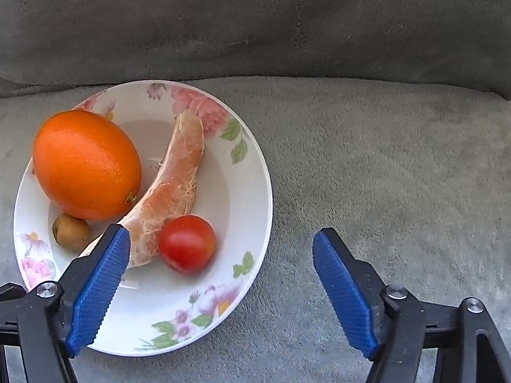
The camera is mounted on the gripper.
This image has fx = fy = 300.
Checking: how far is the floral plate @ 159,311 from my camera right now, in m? The depth is 0.152 m.
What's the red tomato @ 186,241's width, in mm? Just about 31 mm.
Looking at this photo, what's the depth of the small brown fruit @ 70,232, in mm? Its depth is about 169 mm.
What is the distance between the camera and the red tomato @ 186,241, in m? Roughly 0.152 m.
